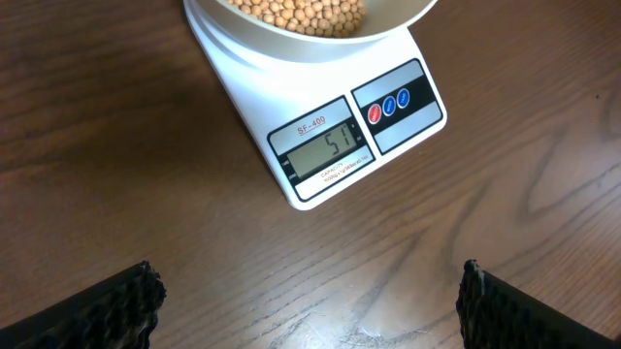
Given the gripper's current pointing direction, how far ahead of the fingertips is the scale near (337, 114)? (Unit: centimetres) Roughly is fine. 16 centimeters
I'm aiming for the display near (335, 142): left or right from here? right
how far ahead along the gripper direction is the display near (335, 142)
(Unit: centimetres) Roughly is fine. 15 centimeters
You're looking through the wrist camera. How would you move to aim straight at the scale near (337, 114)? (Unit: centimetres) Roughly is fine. 2 centimeters right and 1 centimeter up
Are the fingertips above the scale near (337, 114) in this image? no
